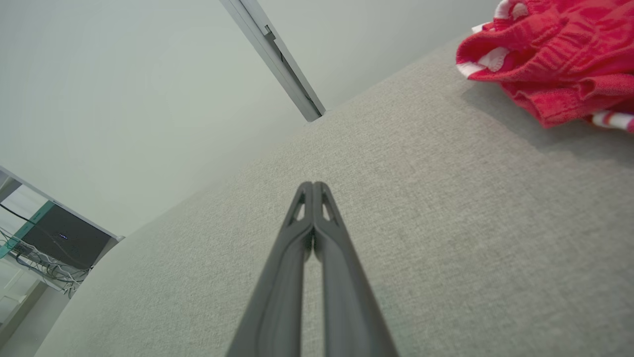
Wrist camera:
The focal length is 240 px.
### Farther one, the spot at x=350, y=63 or the red garment seen at x=550, y=64?
the spot at x=350, y=63

### I'm trying to tell which is farther from the camera, the spot at x=442, y=170 or the spot at x=204, y=53.
the spot at x=204, y=53

### What is the distance between the red garment seen at x=550, y=64 and the spot at x=118, y=309, measured point to point?
about 497 mm

### whats closer to the camera the spot at x=216, y=38 or the spot at x=323, y=150
the spot at x=323, y=150

### Give me the depth of the spot at x=118, y=309.
about 312 mm

